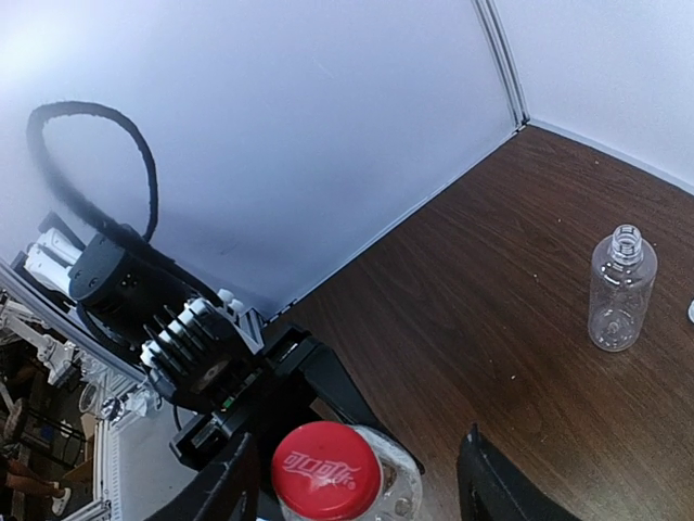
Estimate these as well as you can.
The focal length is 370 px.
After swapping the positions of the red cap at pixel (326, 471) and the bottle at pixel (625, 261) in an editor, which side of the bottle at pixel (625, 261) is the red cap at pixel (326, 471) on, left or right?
right
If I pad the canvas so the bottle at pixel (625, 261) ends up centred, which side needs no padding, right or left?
left
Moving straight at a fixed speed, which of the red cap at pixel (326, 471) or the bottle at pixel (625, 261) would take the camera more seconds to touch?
the bottle
